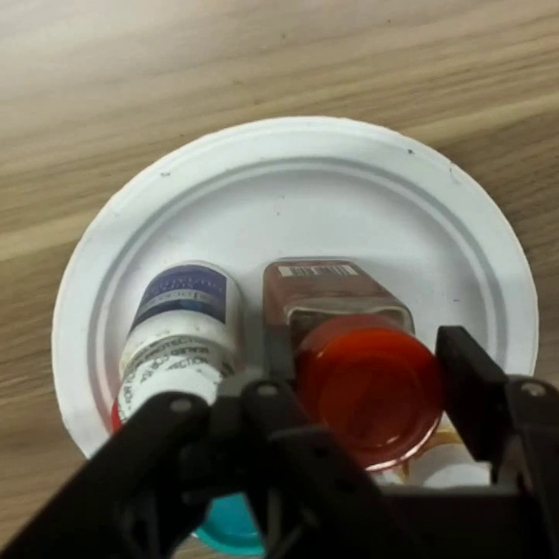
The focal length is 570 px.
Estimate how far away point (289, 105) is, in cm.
23.9
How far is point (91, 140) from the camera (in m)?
0.24
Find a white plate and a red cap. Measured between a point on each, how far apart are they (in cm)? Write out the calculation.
White plate: at (300, 185), depth ≈ 24.4 cm
Red cap: at (369, 367), depth ≈ 15.5 cm
Offset across the image ≈ 6.6 cm
Depth offset = 24.4 − 15.5 = 8.9 cm
Distance = √(offset across the image² + depth offset²) = √(6.6² + 8.9²) = 11.1 cm
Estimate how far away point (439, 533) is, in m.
0.09
